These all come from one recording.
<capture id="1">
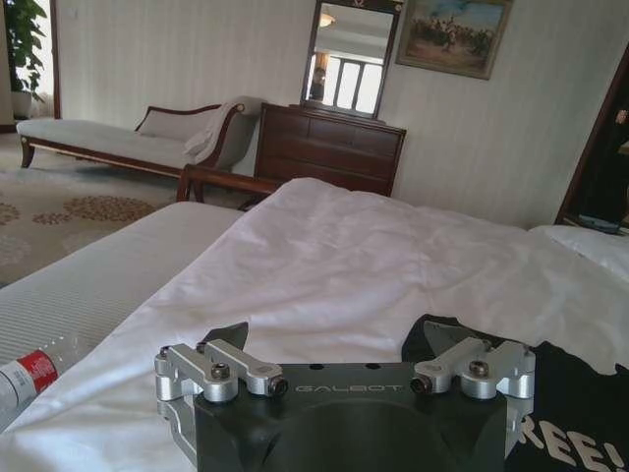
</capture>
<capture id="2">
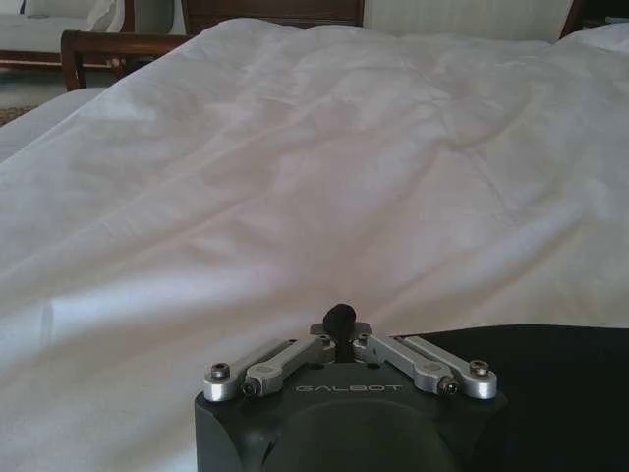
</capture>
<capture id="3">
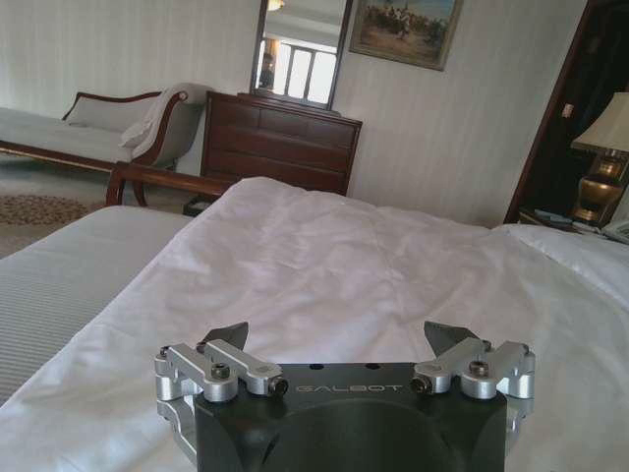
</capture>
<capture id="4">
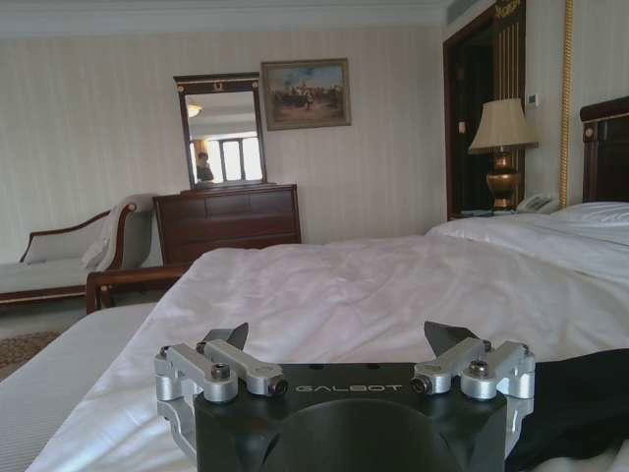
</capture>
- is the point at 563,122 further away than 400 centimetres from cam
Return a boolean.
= False
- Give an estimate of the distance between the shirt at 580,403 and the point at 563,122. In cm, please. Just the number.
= 241.4
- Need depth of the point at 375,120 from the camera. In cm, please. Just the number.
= 375.6
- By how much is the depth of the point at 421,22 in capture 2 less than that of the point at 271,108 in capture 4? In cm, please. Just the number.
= 66.8
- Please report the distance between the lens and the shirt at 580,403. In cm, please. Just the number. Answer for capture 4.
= 47.4
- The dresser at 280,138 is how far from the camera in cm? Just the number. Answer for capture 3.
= 292.5
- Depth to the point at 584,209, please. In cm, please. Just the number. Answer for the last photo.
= 185.5
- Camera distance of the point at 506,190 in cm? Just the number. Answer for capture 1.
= 353.3
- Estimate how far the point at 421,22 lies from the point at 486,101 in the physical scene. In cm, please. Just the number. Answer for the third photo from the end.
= 277.0
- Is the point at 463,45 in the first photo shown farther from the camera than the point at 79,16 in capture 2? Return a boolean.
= True
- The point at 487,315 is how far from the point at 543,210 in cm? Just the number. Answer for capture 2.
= 15.9
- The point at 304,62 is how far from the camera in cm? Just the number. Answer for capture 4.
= 356.1
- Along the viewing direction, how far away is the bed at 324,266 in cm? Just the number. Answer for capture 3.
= 86.5
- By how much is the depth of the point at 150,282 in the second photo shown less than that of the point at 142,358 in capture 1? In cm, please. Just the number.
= 22.5
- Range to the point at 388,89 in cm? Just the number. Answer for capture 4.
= 373.0
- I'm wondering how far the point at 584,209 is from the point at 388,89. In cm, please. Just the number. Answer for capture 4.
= 236.0
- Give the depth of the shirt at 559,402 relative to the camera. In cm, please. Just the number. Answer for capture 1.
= 55.3
